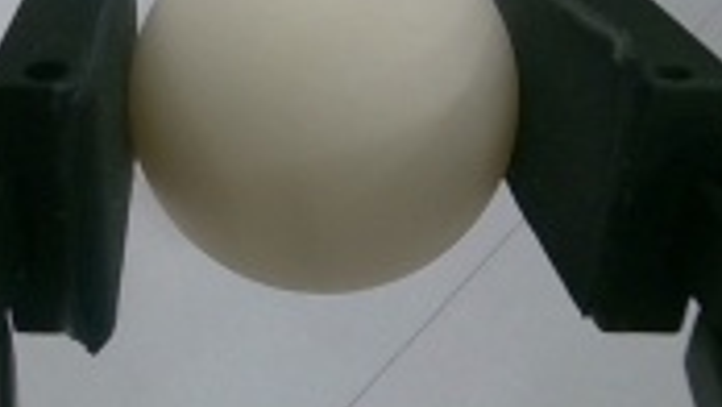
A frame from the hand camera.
Query: Depth-wise, how much farther is the surface at x=479, y=346 than the surface at x=72, y=18 (centimetres)? Digits only.
Result: 21
Query: Depth-wise, how much farther is the surface at x=267, y=292 than the surface at x=155, y=93 (centimetres)? Digits only.
Result: 20
Query: What is the depth value of the ball at pixel x=321, y=93 (centimetres)? Digits only.
Result: 9
Query: From this vantage point, how far off is the surface at x=64, y=26 (centimetres)? Digits only.
Result: 9
Query: I want to know how far the surface at x=417, y=180 is from the camera. (Unit: centimetres) Digits only.
Result: 10
Query: Looking at this photo, what's the depth of the surface at x=665, y=93 (centimetres)? Digits only.
Result: 8
